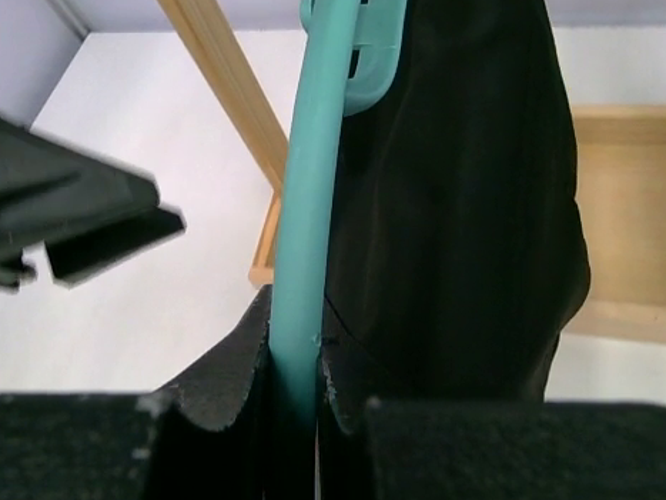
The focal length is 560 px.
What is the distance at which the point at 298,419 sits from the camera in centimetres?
9.6

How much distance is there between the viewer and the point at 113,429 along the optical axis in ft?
0.110

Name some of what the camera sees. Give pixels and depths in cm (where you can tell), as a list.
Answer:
- trousers (469, 170): 18.6 cm
- teal hanger (320, 170)

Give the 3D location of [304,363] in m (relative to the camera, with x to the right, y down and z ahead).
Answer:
(-0.005, 0.019, 0.097)

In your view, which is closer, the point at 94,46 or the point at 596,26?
the point at 596,26

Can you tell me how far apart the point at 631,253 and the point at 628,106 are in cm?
15.8

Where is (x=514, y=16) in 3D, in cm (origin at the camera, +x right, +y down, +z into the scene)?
(6.6, -8.5, 20.4)

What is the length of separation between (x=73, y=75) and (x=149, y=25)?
161mm

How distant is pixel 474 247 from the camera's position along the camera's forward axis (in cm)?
17.9

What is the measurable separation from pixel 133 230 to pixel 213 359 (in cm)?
22.4

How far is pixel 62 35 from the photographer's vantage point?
3.215 ft

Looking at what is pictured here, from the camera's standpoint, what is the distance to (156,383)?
0.631 metres

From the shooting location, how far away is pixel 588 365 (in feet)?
1.747

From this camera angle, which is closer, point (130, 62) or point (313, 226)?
point (313, 226)

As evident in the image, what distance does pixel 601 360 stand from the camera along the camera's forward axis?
53.2 centimetres

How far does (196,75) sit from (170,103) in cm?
6.2

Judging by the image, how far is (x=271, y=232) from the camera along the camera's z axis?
0.622 meters
